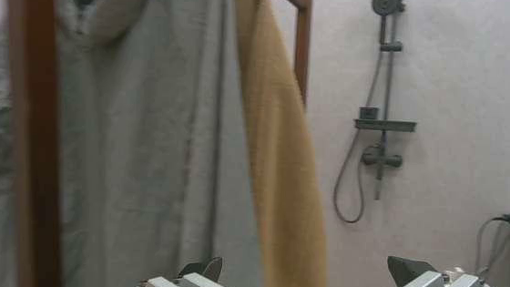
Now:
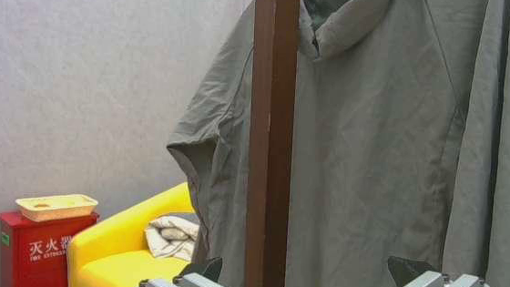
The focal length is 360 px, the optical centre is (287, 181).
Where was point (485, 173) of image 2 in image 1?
[213, 148]
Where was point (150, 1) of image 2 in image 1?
out of view
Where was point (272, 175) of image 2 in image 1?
[41, 160]
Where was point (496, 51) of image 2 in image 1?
[216, 51]
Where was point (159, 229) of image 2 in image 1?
out of view
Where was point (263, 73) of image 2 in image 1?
[21, 58]
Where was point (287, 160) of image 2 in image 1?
[58, 146]
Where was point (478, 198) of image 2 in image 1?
[208, 167]
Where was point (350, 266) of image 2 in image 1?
[127, 240]
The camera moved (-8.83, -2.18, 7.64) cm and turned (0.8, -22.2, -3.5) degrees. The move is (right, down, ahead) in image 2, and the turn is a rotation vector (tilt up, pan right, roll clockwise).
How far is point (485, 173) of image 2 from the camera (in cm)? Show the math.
In image 1: (213, 148)
Lens distortion: small
With the camera's turn undone = (213, 148) rotated by (-0.8, 22.2, 3.5) degrees = (356, 153)
Disparity in x = 356 - 485 = -129 px
Pixels from centre = 356 - 287 = 69 px
Depth = (focal length * move right - pixels from centre * move ahead) / disparity = (360 * (-8.83) - 69 * 7.64) / (-129) = (-3178.8 - 527.16) / (-129) = -3705.96 / (-129) = 28.7 cm
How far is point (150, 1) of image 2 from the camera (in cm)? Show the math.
In image 1: out of view, so can't triangulate
Estimated depth ≈ 200.5 cm
